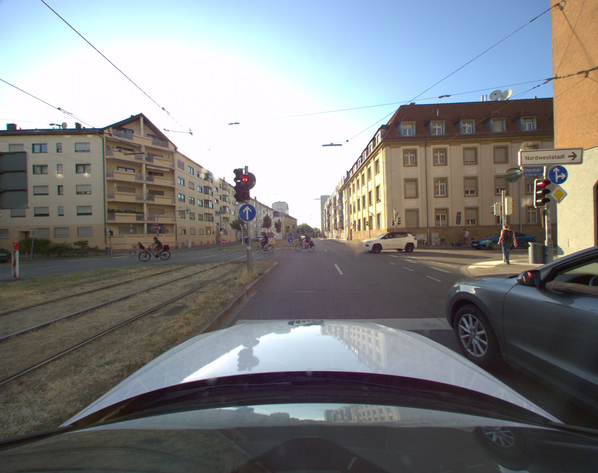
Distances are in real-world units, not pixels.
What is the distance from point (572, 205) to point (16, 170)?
751 inches

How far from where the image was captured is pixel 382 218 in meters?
26.6

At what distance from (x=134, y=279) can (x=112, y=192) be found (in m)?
28.4

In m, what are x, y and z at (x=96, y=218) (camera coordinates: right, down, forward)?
(-27.43, -2.16, 29.66)

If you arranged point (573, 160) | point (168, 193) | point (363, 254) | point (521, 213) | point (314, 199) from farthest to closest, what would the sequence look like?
point (314, 199) > point (168, 193) > point (521, 213) > point (363, 254) > point (573, 160)

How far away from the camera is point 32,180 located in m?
7.32

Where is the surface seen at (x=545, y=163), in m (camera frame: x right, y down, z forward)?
(7.69, -2.23, 7.08)

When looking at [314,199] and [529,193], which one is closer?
[529,193]

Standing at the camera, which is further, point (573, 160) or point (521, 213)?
point (521, 213)

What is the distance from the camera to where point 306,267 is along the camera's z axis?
10653 mm

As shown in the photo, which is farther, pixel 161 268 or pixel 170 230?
pixel 170 230

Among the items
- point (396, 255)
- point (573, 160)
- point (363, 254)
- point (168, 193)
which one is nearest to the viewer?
point (573, 160)

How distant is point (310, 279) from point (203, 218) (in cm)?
4297

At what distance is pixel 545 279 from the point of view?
6.89 feet

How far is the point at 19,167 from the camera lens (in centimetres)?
726

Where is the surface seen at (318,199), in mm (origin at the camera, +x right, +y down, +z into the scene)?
(2986, -6680, 42819)

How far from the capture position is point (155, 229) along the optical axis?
28.0m

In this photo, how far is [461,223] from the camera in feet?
81.1

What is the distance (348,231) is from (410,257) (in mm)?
32582

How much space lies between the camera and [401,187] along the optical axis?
25.0 metres

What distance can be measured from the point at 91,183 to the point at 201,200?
1690cm

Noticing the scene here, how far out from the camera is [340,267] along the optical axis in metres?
10.6

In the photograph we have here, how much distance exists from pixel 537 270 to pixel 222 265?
458 inches
